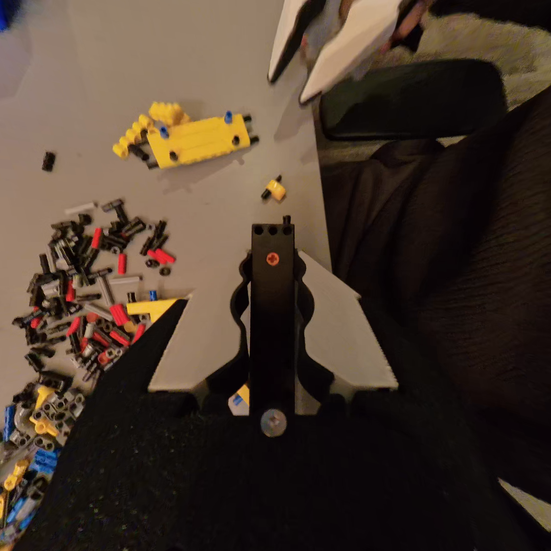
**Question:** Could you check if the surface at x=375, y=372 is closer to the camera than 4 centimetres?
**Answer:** No

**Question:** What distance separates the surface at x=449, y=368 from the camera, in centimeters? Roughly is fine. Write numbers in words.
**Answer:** Nineteen centimetres

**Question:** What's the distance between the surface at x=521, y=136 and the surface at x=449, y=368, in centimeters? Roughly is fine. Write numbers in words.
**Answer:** Eighteen centimetres

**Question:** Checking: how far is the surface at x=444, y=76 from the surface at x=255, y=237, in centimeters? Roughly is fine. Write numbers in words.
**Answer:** Thirty-five centimetres

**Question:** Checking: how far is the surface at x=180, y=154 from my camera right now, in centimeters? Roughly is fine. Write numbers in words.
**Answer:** Seventeen centimetres

